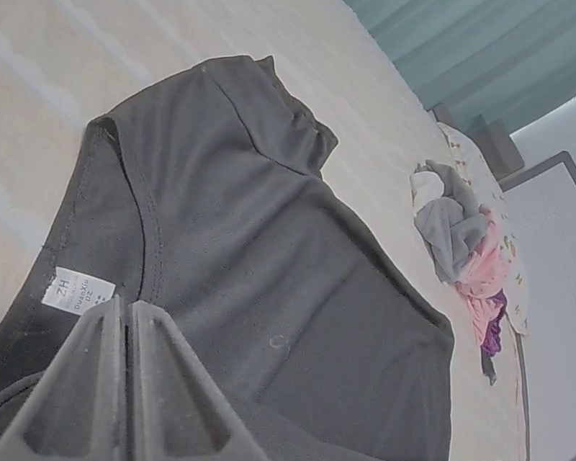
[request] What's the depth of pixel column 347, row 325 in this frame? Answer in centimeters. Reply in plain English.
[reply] In this image, the depth of pixel column 347, row 325 is roughly 38.2 cm.
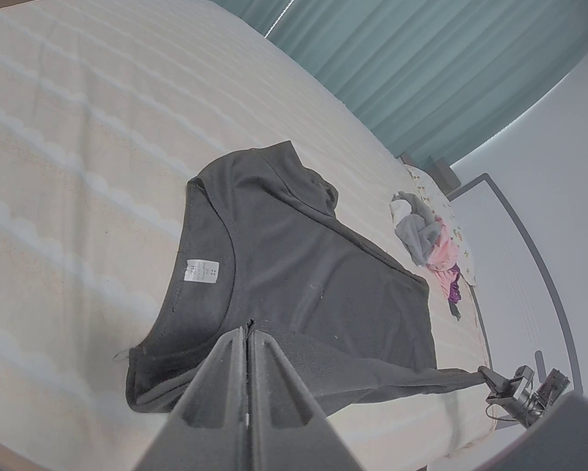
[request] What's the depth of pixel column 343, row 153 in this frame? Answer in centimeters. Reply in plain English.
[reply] In this image, the depth of pixel column 343, row 153 is roughly 67.1 cm.
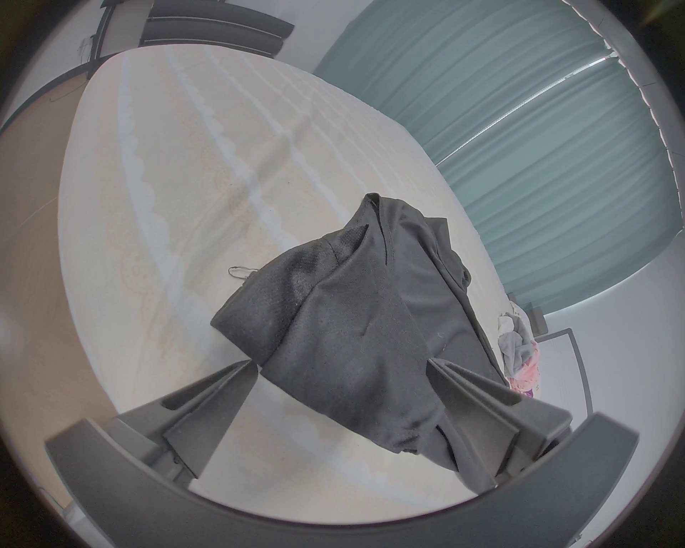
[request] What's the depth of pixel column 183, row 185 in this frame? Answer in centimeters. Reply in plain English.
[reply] In this image, the depth of pixel column 183, row 185 is roughly 9.3 cm.
